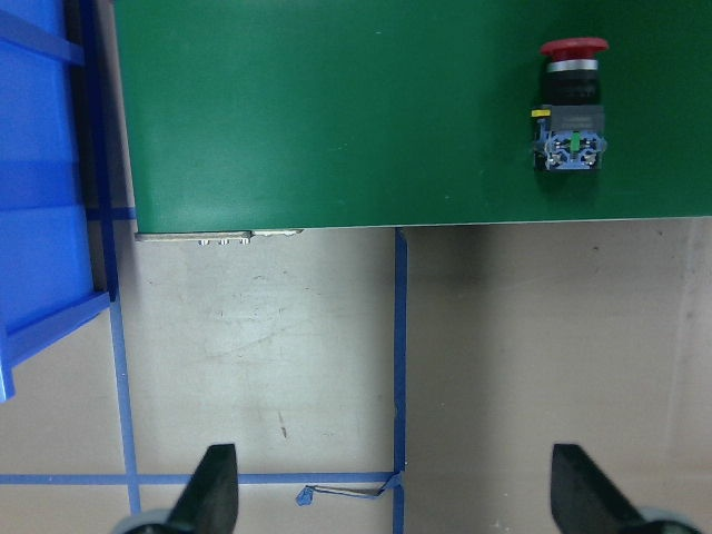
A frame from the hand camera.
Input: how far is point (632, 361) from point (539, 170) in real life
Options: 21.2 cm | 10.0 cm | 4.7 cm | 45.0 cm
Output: 21.2 cm
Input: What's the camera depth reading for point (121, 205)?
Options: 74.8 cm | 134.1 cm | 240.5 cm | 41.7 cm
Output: 41.7 cm
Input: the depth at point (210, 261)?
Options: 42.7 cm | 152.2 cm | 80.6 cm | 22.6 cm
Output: 42.7 cm
